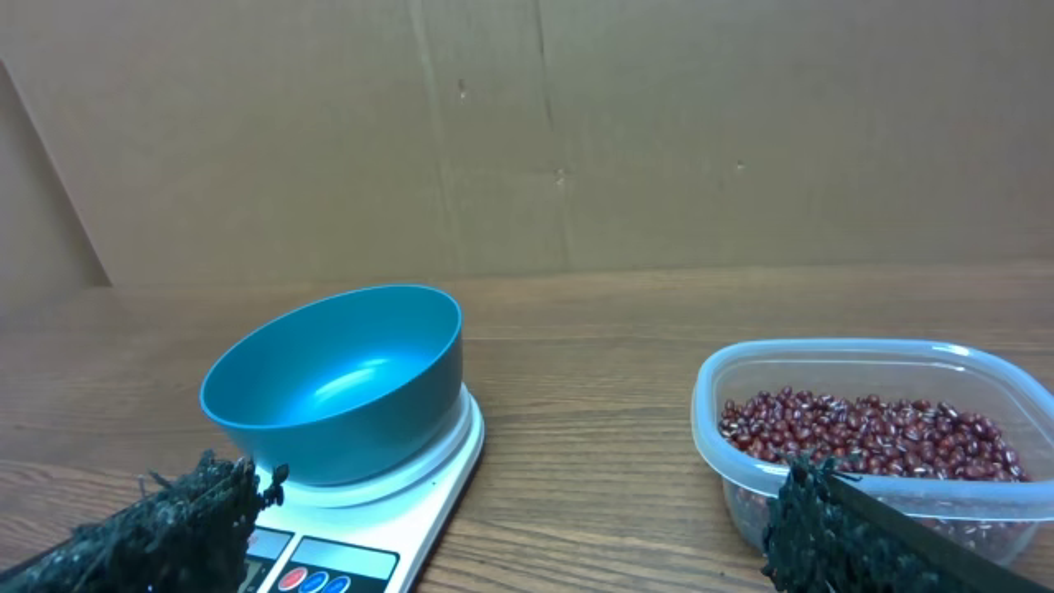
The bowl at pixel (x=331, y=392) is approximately 13.8 centimetres in width.
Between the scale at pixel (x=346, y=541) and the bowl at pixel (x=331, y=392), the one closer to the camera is the scale.
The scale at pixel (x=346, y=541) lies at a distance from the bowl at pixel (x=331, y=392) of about 13.2 centimetres.
